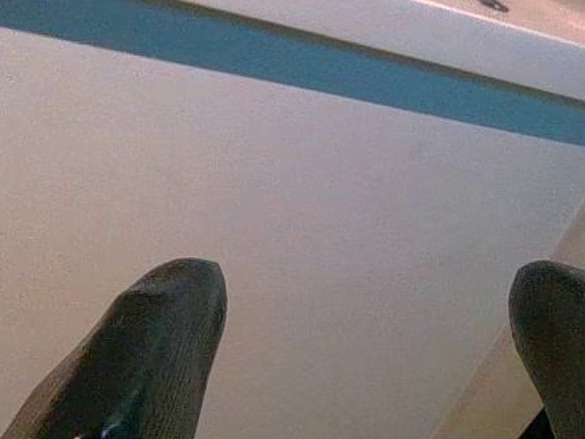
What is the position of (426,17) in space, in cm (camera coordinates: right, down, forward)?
(8.4, -12.5, 33.3)

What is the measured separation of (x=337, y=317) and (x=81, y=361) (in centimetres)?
44.6

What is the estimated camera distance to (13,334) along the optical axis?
1.642 feet

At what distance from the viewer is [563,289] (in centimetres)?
8.6

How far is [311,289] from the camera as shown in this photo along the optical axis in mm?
480

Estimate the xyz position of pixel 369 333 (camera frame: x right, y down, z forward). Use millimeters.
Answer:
(75, 110, 517)

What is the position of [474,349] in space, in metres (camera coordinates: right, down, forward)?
(0.187, 0.133, 0.540)

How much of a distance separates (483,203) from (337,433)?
0.33 meters

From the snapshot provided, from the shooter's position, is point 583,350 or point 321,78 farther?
point 321,78

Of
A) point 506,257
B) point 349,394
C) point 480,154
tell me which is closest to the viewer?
point 480,154

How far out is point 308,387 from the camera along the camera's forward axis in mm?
563

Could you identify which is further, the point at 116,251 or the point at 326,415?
the point at 326,415

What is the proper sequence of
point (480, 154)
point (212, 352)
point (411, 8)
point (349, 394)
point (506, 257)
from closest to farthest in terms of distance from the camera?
point (212, 352) < point (411, 8) < point (480, 154) < point (506, 257) < point (349, 394)

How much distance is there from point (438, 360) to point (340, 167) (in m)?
0.26

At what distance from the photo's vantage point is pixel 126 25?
1.125 ft

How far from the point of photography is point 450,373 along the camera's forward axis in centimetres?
56.0

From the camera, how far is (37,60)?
35.4 centimetres

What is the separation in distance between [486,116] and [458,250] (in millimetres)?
126

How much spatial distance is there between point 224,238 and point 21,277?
17.3 centimetres

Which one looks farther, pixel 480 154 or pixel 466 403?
pixel 466 403

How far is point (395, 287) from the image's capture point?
1.584ft

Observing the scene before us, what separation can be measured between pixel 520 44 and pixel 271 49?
0.534 ft

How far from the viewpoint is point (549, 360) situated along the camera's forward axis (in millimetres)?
88
